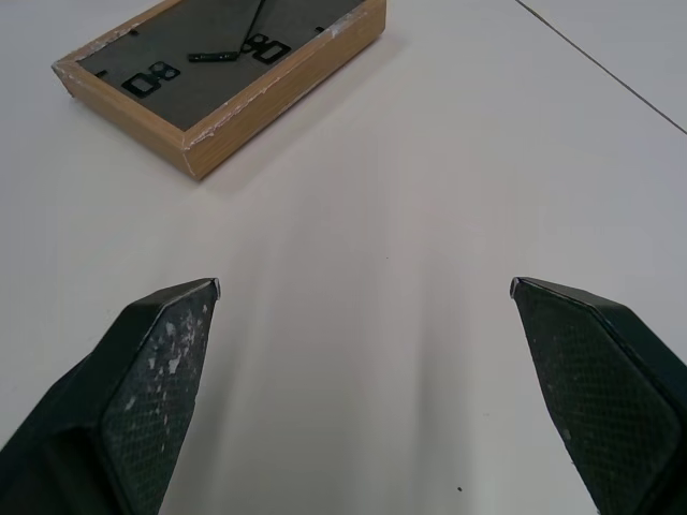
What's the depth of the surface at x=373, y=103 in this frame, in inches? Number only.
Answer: 8.9
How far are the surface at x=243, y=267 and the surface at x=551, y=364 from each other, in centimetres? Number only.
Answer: 12.2
